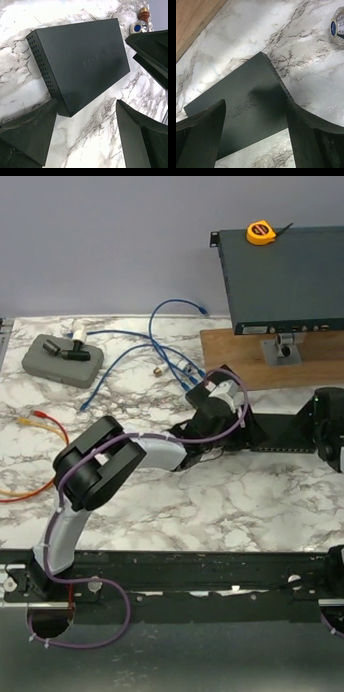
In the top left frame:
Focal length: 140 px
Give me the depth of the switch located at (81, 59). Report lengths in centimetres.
~17.1cm

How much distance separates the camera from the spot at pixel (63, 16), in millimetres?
~187mm

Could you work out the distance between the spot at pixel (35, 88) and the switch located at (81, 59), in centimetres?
~6.3cm

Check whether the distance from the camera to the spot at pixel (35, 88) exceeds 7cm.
yes

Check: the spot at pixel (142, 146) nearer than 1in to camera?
no

